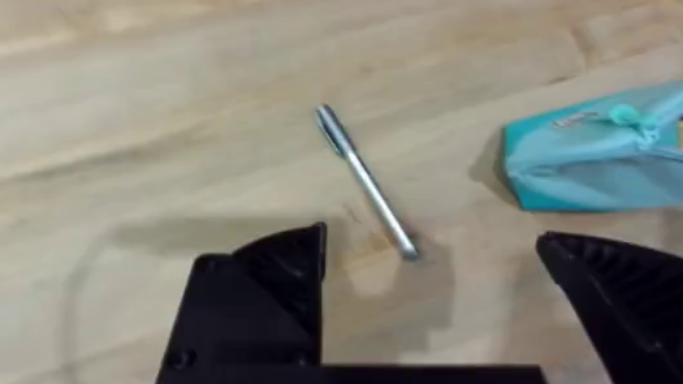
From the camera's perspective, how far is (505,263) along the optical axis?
0.397 m

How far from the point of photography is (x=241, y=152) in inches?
14.44

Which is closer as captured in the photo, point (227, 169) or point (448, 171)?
point (227, 169)

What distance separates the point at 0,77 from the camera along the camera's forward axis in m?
0.342

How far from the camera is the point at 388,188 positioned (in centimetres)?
38.6

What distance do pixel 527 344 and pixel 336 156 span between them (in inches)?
8.61

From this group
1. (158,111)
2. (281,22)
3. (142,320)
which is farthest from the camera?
(281,22)

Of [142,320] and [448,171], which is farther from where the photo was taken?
[448,171]

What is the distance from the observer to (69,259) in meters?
0.330

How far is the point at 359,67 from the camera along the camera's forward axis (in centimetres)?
39.8

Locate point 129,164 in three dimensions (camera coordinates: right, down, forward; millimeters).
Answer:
(-158, -20, 349)

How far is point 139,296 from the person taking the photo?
13.21 inches

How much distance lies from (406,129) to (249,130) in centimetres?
12.9

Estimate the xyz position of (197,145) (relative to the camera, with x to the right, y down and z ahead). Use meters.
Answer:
(-0.111, -0.036, 0.361)

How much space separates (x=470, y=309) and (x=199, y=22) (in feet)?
1.038

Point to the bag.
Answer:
[623,156]

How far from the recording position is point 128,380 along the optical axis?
1.066 feet

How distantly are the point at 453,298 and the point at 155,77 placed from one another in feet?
0.959

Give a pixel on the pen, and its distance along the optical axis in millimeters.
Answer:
(366, 182), 377 millimeters
